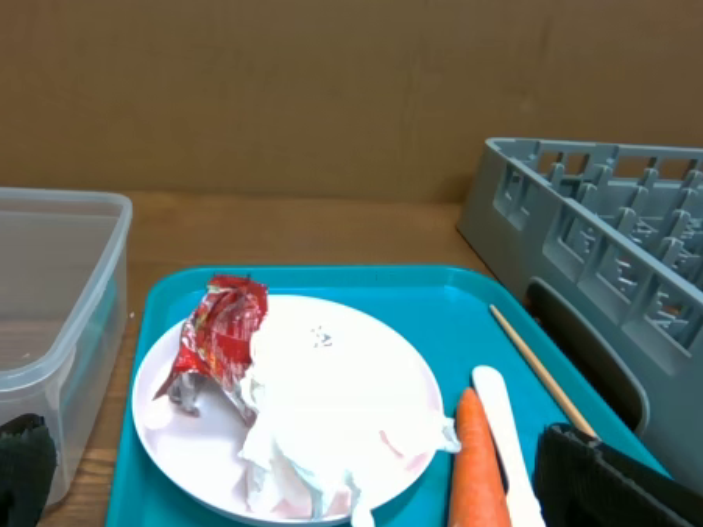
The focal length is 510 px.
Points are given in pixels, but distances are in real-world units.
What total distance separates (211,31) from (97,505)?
45.1 cm

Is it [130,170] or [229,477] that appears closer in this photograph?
[229,477]

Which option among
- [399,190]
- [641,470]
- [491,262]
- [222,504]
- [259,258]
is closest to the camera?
[641,470]

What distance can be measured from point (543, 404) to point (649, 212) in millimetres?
356

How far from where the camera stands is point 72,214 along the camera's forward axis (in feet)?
1.080

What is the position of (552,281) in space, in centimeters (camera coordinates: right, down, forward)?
(16.2, 1.5, 43.2)

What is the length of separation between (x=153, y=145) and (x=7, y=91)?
16.0 centimetres

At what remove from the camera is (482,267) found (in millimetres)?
523

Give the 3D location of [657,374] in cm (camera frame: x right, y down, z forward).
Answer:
(18.7, 6.9, 33.3)

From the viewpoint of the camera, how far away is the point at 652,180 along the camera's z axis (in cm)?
59.1

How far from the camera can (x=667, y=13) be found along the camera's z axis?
1.942 feet

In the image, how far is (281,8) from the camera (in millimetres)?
512

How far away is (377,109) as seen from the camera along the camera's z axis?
1.911ft

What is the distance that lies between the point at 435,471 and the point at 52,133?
1.703 ft

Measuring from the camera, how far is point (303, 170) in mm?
603

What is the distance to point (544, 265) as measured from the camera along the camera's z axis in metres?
0.445

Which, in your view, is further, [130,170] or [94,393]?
[130,170]

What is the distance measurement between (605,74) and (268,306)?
1.619ft

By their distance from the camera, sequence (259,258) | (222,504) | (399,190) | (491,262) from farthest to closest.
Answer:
(399,190)
(491,262)
(259,258)
(222,504)

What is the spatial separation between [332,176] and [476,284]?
0.236 m

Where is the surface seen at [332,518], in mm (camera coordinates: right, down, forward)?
(-9, 118, 233)

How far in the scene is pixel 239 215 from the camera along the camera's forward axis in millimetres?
554
